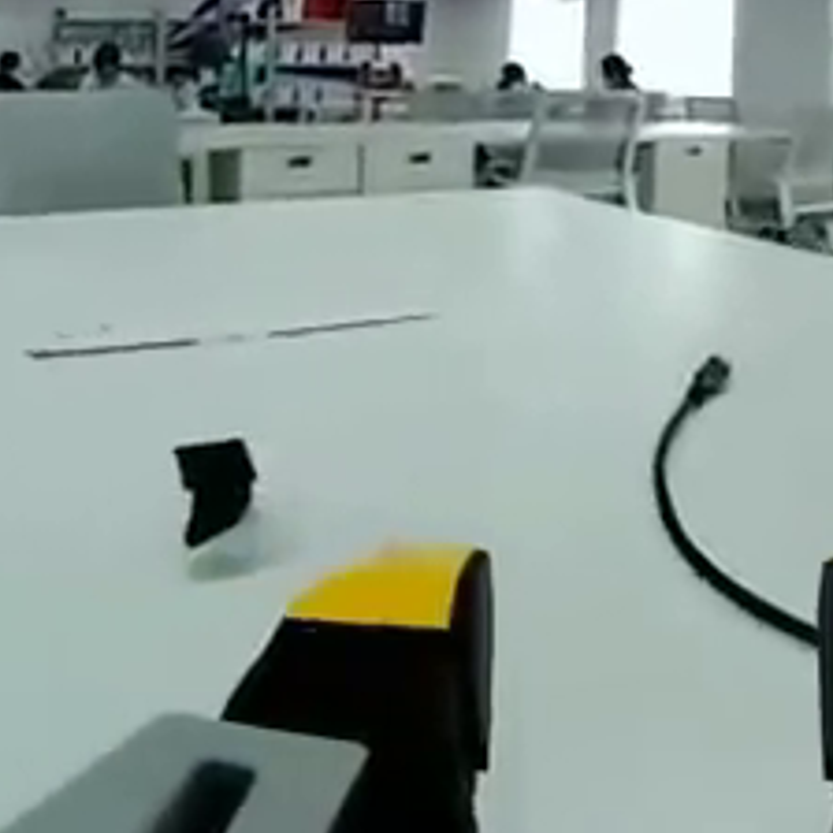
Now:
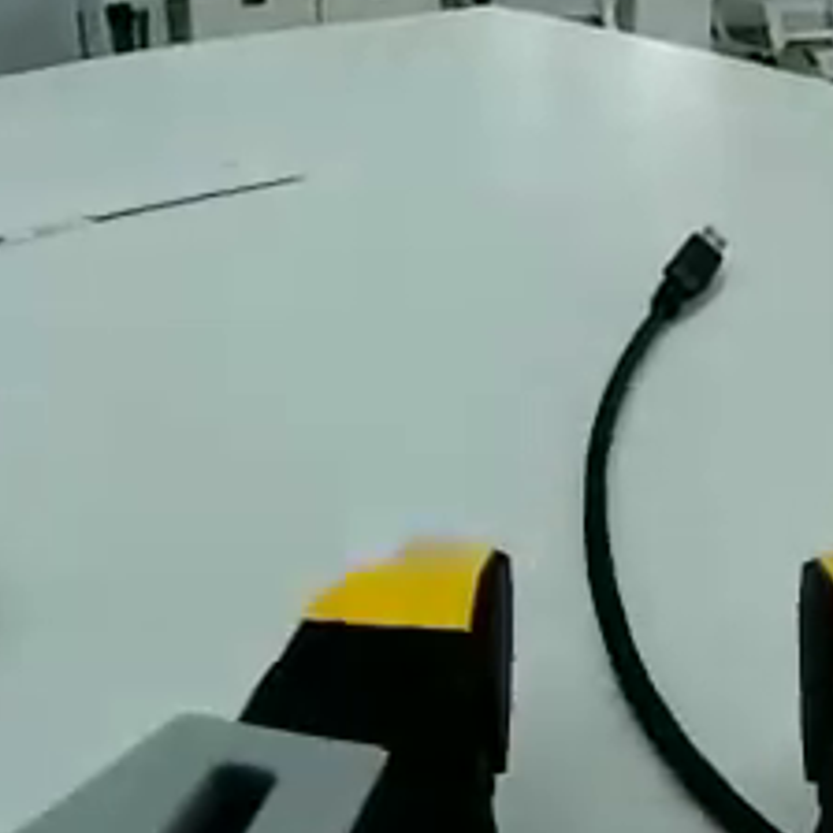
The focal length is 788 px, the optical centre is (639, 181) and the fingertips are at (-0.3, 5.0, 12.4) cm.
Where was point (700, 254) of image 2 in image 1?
[717, 367]
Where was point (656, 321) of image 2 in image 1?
[687, 408]
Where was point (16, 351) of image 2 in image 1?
[229, 420]
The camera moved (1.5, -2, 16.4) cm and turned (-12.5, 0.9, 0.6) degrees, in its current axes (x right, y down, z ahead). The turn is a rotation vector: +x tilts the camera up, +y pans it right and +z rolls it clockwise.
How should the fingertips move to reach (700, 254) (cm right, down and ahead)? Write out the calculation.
In image 1: (717, 367)
Lens distortion: small
Without the rotation = (717, 367) rotated by (12.5, -0.9, -0.6) degrees = (704, 191)
Shift in y = 191 - 254 = -63 px
Pixels from centre = 191 - 181 = 10 px
Depth = (focal length * move down - pixels from centre * move ahead) / shift = (788 * (-2) - 10 * 16.4) / (-63) = (-1576 - 164) / (-63) = -1740 / (-63) = 27.6 cm
Right of the camera = (x - centre x) * depth / focal length = (700 - 639) * 27.6 / 788 = 2.1 cm
Down from the camera = (y - centre y) * depth / focal length = (254 - 181) * 27.6 / 788 = 2.6 cm
From the fingertips = (right, down, depth) - fingertips = (2.1, 2.6, 27.6) - (-0.3, 5.0, 12.4) = (2.4, -2.4, 15.2) cm
Would the fingertips close on that exact spot? no
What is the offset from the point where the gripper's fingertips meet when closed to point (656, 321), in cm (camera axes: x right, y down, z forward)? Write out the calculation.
In image 1: (687, 408)
Lens distortion: small
Without the rotation = (687, 408) rotated by (12.5, -0.9, -0.6) degrees = (674, 230)
Shift in y = 230 - 321 = -91 px
Pixels from centre = 230 - 181 = 49 px
Depth = (focal length * move down - pixels from centre * move ahead) / shift = (788 * (-2) - 49 * 16.4) / (-91) = (-1576 - 803.6) / (-91) = -2379.6 / (-91) = 26.1 cm
Right of the camera = (x - centre x) * depth / focal length = (656 - 639) * 26.1 / 788 = 0.6 cm
Down from the camera = (y - centre y) * depth / focal length = (321 - 181) * 26.1 / 788 = 4.6 cm
From the fingertips = (right, down, depth) - fingertips = (0.6, 4.6, 26.1) - (-0.3, 5.0, 12.4) = (0.9, -0.4, 13.7) cm
Would the fingertips close on that exact spot? no
